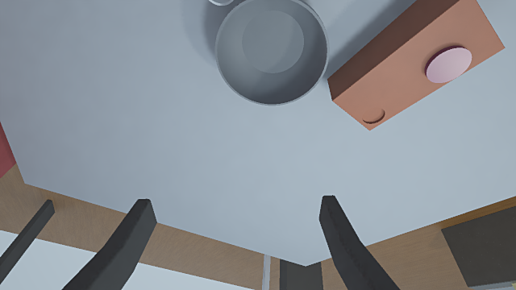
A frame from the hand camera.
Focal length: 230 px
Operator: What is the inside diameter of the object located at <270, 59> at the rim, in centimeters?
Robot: Approximately 14.8cm
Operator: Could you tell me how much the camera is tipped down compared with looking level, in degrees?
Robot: Approximately 43°
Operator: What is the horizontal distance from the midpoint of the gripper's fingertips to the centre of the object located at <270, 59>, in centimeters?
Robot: Approximately 2.5cm
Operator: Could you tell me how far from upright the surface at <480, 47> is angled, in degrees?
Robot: Approximately 90°
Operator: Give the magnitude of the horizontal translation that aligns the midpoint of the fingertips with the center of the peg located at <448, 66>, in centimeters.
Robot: Approximately 22.7cm
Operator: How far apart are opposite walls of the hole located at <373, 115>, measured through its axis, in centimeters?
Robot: Approximately 3.2cm
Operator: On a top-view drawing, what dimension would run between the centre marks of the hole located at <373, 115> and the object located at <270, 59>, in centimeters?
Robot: Approximately 18.0cm
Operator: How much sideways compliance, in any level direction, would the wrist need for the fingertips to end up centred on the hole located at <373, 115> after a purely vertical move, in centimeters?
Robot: Approximately 19.8cm
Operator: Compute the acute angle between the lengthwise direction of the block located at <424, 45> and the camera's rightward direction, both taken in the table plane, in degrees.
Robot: Approximately 53°
